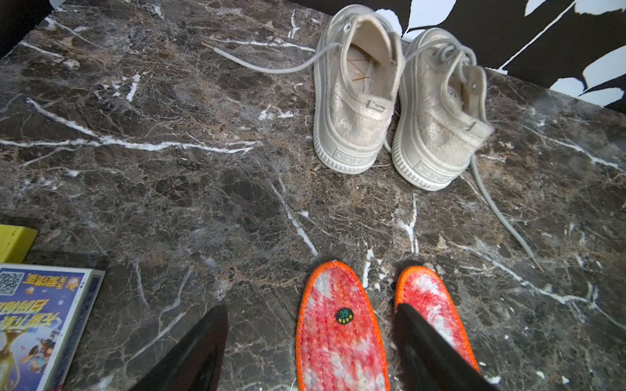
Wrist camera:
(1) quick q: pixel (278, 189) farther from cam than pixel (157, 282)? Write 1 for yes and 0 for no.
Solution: 1
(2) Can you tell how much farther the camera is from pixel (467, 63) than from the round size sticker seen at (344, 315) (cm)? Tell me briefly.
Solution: Roughly 7.7 cm.
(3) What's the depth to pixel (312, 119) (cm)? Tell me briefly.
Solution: Estimated at 28.6 cm.
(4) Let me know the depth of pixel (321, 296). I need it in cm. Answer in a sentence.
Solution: It's 19.7 cm away.
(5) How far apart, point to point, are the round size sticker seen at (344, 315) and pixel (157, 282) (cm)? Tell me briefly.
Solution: roughly 16.1 cm
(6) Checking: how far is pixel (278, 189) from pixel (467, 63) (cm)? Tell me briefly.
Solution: ~27.3 cm
